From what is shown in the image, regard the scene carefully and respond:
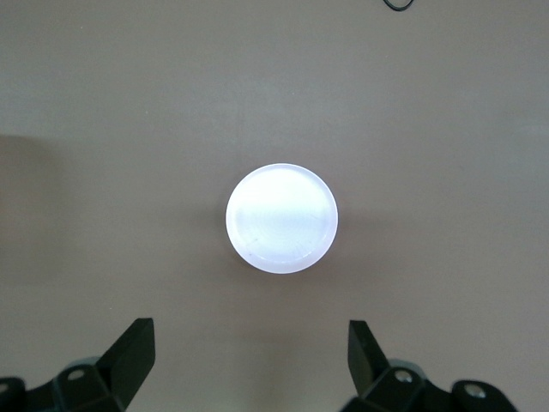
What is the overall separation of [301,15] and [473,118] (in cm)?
32.5

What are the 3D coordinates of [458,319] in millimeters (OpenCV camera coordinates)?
(328, 203, 595)

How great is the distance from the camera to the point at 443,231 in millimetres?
571

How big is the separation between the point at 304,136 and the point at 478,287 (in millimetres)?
410

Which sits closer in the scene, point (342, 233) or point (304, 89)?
point (304, 89)

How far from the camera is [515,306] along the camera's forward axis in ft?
1.939

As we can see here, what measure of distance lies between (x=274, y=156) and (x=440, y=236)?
318mm

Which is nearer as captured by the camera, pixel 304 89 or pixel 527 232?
pixel 304 89

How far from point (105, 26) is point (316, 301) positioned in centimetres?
57.3

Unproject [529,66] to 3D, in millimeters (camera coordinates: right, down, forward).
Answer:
(406, -226, 528)

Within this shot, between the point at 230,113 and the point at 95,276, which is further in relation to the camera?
the point at 95,276

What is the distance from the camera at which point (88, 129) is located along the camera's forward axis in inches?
21.43

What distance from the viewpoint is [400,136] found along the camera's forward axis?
54.6 centimetres

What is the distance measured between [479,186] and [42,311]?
79.8cm

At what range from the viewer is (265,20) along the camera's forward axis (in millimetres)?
519

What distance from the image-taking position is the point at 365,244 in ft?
1.883

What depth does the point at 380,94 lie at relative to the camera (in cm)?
53.6

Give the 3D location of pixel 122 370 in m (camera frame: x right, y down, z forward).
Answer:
(-0.056, 0.059, 0.119)

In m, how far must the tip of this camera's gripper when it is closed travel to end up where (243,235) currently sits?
0.404

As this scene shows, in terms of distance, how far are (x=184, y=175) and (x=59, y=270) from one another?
0.283 metres

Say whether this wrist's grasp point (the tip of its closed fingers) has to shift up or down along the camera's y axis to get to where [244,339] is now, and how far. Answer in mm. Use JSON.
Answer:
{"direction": "down", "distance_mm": 180}

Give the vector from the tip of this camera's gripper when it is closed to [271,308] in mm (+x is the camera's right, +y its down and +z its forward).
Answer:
(1, 121, 428)

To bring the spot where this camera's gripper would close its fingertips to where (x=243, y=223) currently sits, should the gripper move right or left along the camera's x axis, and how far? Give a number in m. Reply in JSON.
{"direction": "left", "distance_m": 0.046}

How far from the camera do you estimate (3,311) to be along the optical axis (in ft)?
1.947

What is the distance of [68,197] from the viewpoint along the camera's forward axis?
1.844 feet
